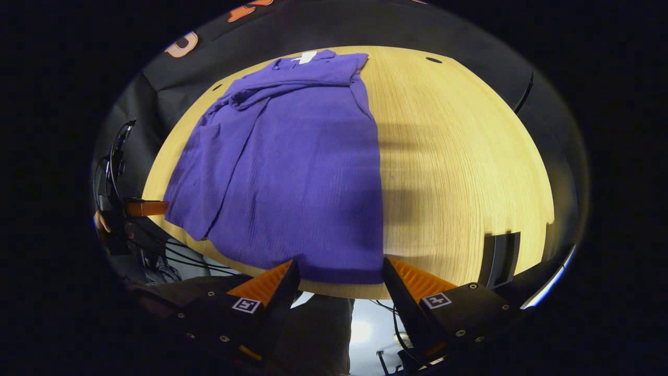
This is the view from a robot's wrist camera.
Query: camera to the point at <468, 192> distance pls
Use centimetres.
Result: Approximately 14.7 centimetres.
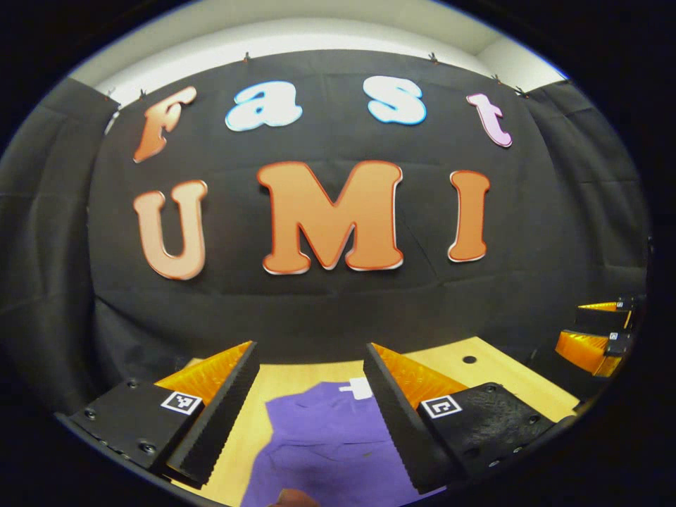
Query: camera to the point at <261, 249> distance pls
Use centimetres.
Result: Approximately 56.7 centimetres.
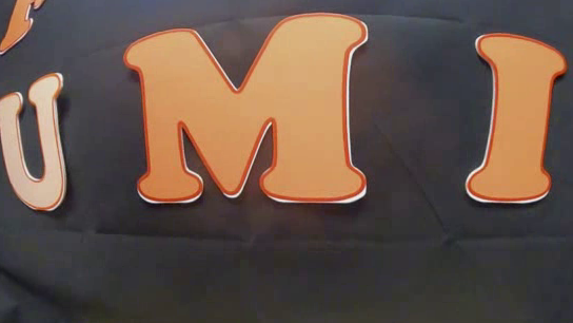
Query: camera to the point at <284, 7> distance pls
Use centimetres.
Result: Approximately 45.8 centimetres.
